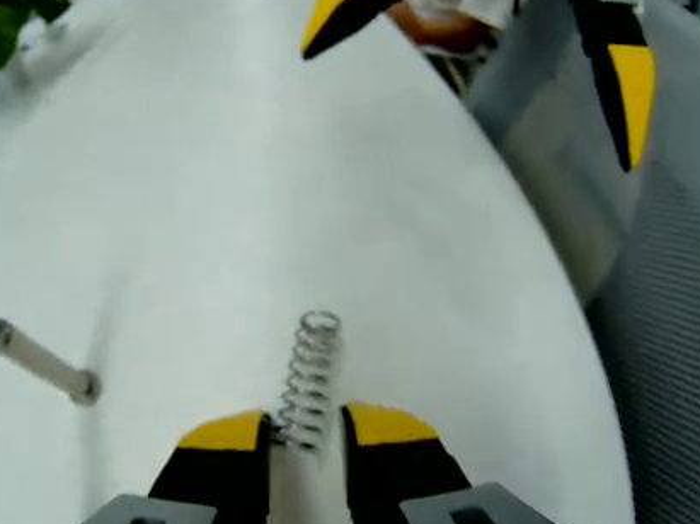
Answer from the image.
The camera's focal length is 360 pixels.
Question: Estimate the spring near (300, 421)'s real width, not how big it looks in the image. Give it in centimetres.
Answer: 1.5 cm

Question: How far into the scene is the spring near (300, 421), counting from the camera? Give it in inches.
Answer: 4.7 in

